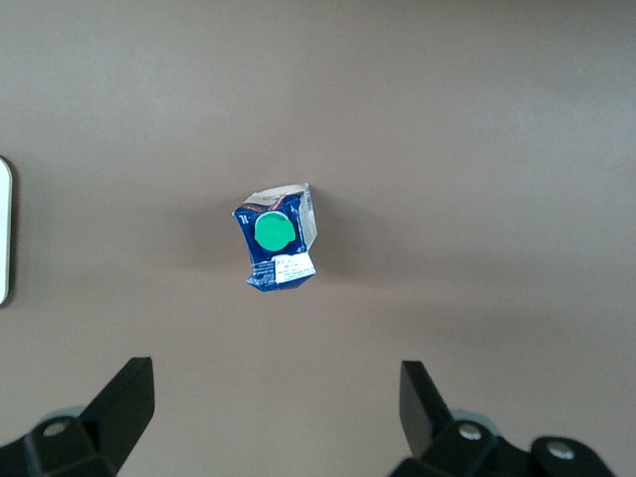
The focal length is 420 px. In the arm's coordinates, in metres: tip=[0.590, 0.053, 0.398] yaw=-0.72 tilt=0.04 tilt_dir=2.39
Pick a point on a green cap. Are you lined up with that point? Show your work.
Green cap: pixel (276, 233)
Where the gripper would land: (303, 257)
Error right in the image ≈ -0.023 m
Error up in the image ≈ 0.023 m
Image right, in the arm's axes = (cos(yaw), sin(yaw)) = (cos(-0.72), sin(-0.72)) = (0.752, -0.659)
Image up, in the arm's axes = (-sin(yaw), cos(yaw)) = (0.659, 0.752)
Move = error right · image right + error up · image up = -0.023 · (0.752, -0.659) + 0.023 · (0.659, 0.752) = (-0.002, 0.032) m
New position = tip + move = (0.590, 0.053) + (-0.002, 0.032) = (0.588, 0.085) m
Length of the move = √((-0.002)² + 0.032²) = 0.032 m
Lined up (within 0.02 m)? 0.032 ≥ 0.02, so no
